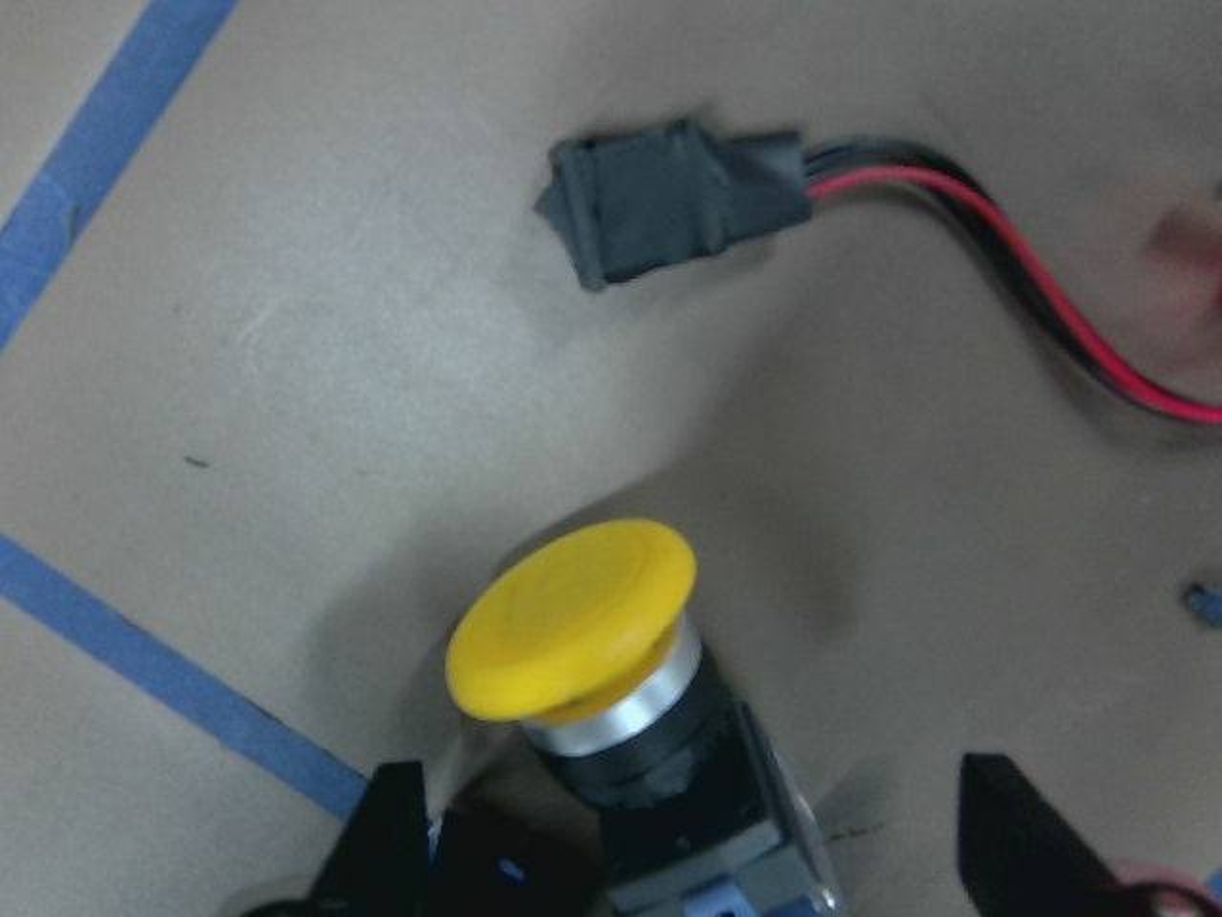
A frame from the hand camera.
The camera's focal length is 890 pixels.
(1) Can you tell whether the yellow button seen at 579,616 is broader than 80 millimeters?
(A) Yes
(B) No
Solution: B
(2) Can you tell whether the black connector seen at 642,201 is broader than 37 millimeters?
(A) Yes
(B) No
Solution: B
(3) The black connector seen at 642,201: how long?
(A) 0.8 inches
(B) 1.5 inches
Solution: B
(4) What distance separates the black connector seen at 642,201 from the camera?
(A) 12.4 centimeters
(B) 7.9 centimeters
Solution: A
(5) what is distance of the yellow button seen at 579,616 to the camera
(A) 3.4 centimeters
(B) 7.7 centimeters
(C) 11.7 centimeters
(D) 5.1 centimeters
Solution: C
